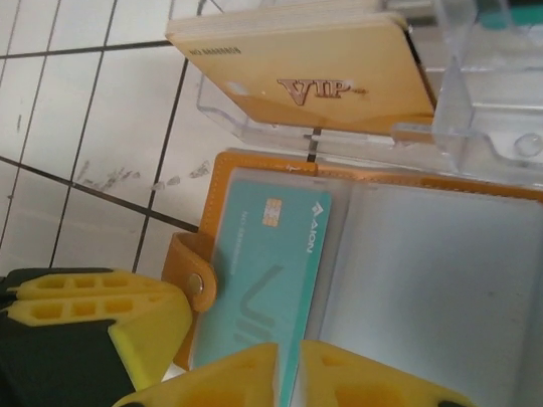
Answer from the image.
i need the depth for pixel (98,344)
5.2 inches, roughly.
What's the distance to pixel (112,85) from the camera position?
It's about 10.7 inches away.
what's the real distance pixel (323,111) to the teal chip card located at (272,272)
My estimate is 2.5 inches.
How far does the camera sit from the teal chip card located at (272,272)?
It's about 6.1 inches away.
